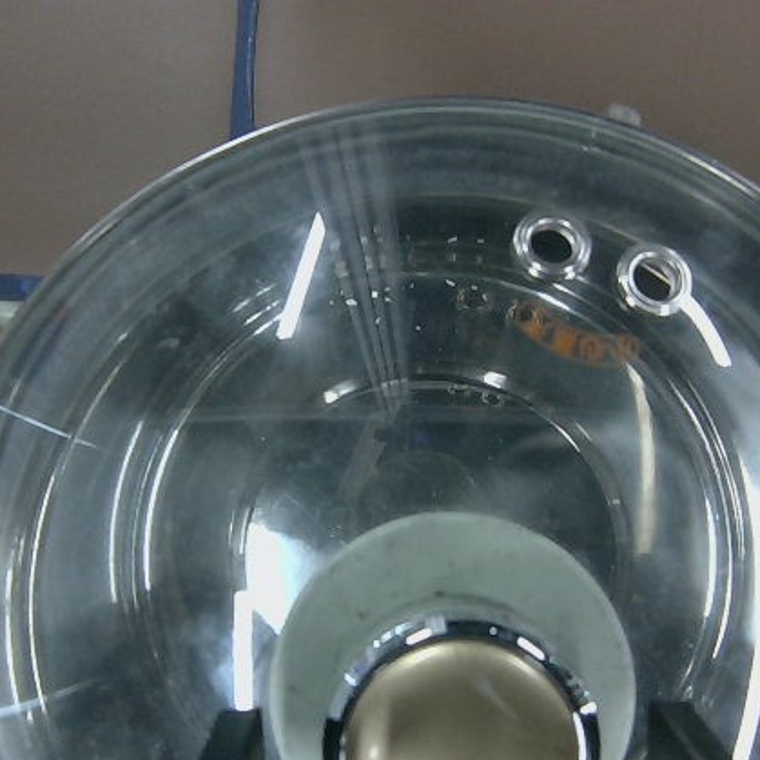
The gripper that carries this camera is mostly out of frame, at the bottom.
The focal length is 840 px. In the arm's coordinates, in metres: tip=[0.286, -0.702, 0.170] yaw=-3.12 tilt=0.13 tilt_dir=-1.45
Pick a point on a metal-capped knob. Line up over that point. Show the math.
Metal-capped knob: pixel (463, 746)
Where the gripper would land: (452, 739)
Error right in the image ≈ 0.000 m
Error up in the image ≈ 0.009 m
Image right, in the arm's axes = (cos(yaw), sin(yaw)) = (cos(-3.12), sin(-3.12)) = (-1.000, -0.022)
Image up, in the arm's axes = (-sin(yaw), cos(yaw)) = (0.022, -1.000)
Move = error right × image right + error up × image up = 0.000 × (-1.000, -0.022) + 0.009 × (0.022, -1.000) = (0.000, -0.009) m
Goal = tip + move = (0.286, -0.702) + (0.000, -0.009) = (0.286, -0.711) m
Length of the move = √(0.000² + (-0.009)²) = 0.009 m
Lined up before moving (within 0.02 m)? 0.009 < 0.02, so yes
